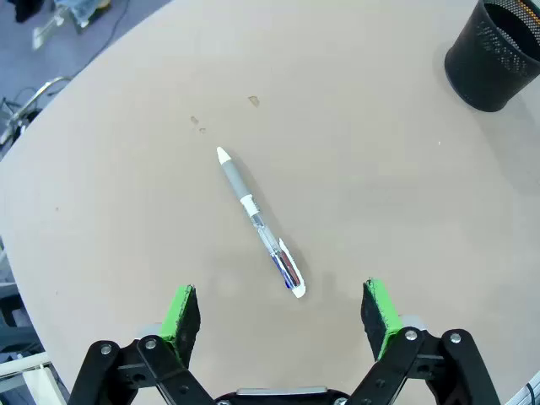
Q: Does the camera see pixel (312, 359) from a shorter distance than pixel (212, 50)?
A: yep
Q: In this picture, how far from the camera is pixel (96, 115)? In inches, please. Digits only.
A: 11.3
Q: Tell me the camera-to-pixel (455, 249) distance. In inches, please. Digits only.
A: 8.8
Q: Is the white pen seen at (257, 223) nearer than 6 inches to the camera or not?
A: nope
